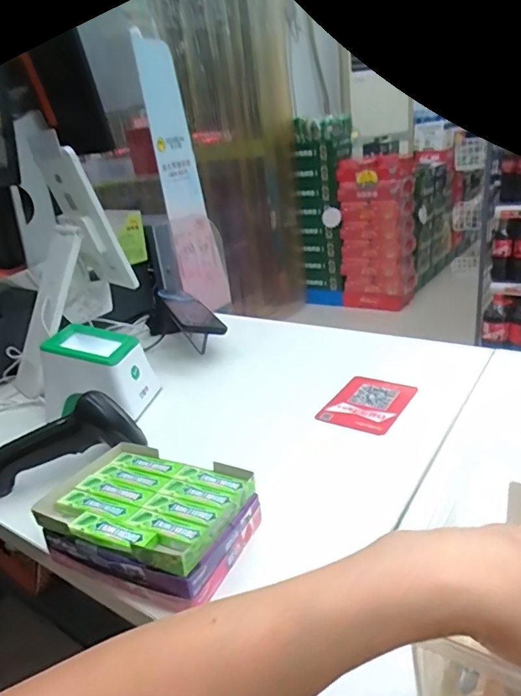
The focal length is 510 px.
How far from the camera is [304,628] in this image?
0.676 ft

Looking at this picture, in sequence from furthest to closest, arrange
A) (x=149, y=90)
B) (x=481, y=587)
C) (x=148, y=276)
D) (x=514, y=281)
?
(x=514, y=281) > (x=148, y=276) > (x=149, y=90) > (x=481, y=587)

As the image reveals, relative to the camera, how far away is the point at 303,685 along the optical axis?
21.4 cm

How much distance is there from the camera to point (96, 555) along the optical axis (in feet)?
1.395

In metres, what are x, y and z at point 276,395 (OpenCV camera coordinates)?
(0.029, 0.087, 0.936)

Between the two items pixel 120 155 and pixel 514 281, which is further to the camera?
pixel 514 281

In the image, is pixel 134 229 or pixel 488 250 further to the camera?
pixel 488 250

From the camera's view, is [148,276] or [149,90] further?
[148,276]

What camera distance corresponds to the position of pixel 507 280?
2.258 metres

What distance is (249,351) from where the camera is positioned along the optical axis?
2.999ft

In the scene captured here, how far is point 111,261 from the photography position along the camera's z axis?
0.826m

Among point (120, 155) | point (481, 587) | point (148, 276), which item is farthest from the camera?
point (120, 155)

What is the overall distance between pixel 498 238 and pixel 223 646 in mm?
2353

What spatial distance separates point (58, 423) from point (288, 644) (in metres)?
0.461

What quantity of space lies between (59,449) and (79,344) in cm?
22.2

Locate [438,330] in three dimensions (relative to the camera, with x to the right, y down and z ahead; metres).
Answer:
(0.928, -0.090, 2.650)

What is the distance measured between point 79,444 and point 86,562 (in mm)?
199

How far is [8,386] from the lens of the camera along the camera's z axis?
2.899 ft

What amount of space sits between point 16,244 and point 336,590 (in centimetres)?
104.3

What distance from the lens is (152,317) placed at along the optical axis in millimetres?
1007

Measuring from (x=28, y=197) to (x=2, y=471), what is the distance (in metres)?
0.669

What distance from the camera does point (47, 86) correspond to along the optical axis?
1012mm

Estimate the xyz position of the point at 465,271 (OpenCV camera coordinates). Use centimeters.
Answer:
(96.0, -35.7, 237.7)
